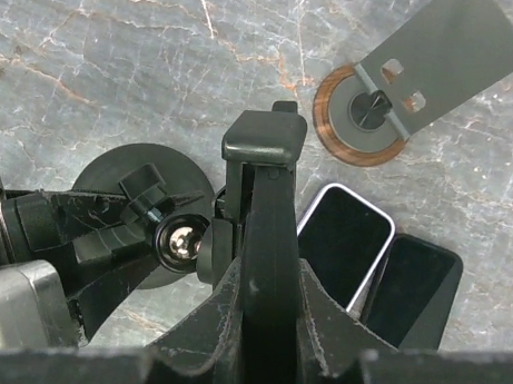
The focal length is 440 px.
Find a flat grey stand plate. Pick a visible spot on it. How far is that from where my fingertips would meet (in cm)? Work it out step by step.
Where the fingertips would meet: pixel (271, 267), depth ~ 14.9 cm
Flat grey stand plate: pixel (445, 39), depth ~ 28.5 cm
Forward = object depth - fingertip depth = 28.5 - 14.9 = 13.6 cm
Right of the fingertips ~ 11.3 cm
Down from the fingertips ~ -13.1 cm
Distance = sqrt(forward**2 + right**2 + down**2) = sqrt(13.6**2 + 11.3**2 + (-13.1)**2) = 22.0 cm
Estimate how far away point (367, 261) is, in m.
0.376
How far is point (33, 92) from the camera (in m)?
0.349
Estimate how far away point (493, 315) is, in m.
0.406
